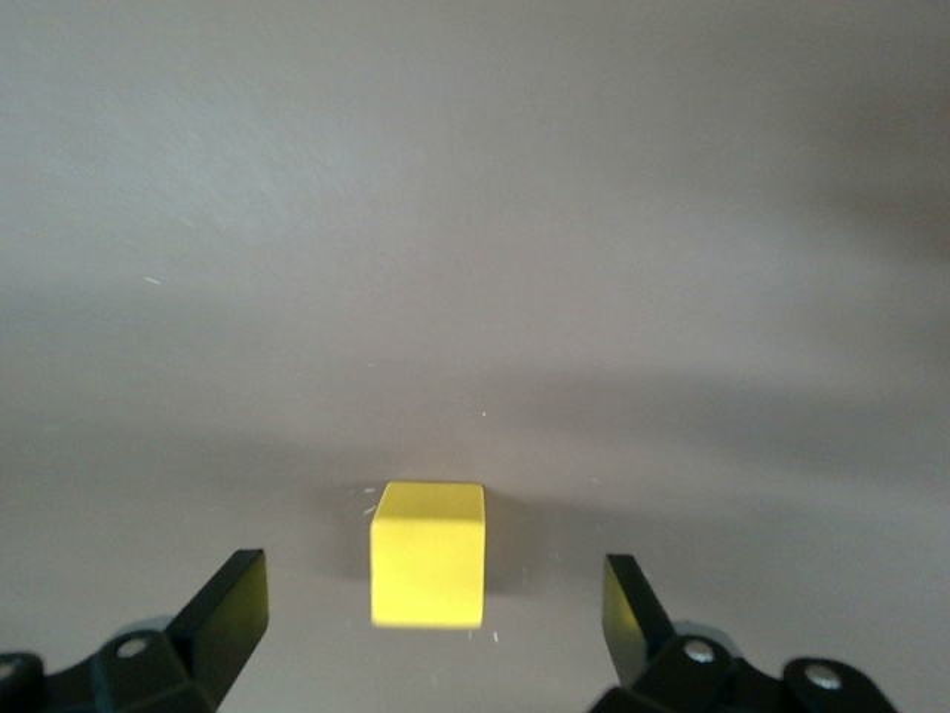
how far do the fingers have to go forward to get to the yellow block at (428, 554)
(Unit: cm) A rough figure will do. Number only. 8
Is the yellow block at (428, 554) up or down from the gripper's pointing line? down
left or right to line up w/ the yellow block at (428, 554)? left
